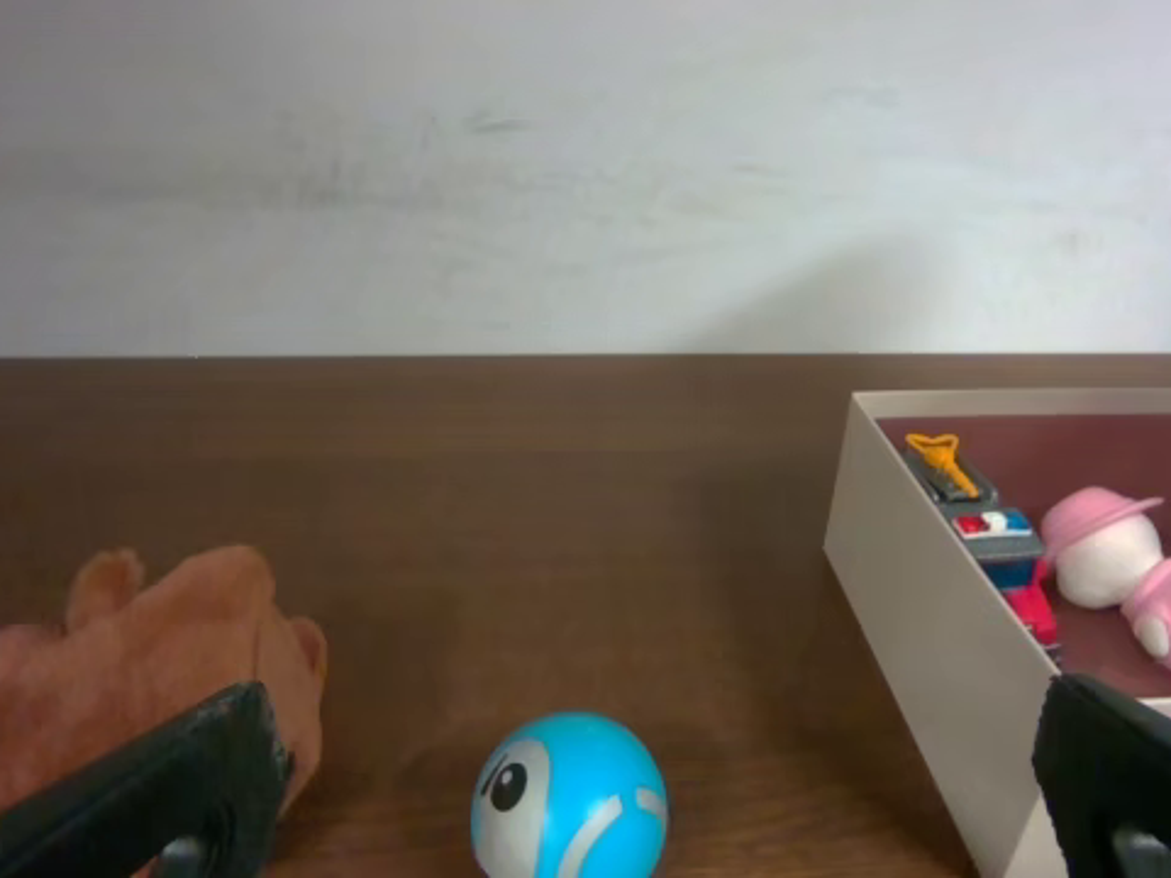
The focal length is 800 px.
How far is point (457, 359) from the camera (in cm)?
59.7
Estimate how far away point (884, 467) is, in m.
0.334
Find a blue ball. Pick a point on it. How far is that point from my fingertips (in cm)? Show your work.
Where the fingertips would meet: at (661, 721), depth ~ 9.5 cm
Blue ball: at (572, 788), depth ~ 22.0 cm
Ahead = object depth - fingertip depth = 22.0 - 9.5 = 12.5 cm
Right of the fingertips ~ -2.6 cm
Down from the fingertips ~ 6.3 cm
Total distance = sqrt(ahead**2 + right**2 + down**2) = sqrt(12.5**2 + (-2.6)**2 + 6.3**2) = 14.2 cm
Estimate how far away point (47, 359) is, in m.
0.561
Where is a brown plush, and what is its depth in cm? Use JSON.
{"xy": [50, 693], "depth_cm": 22.2}
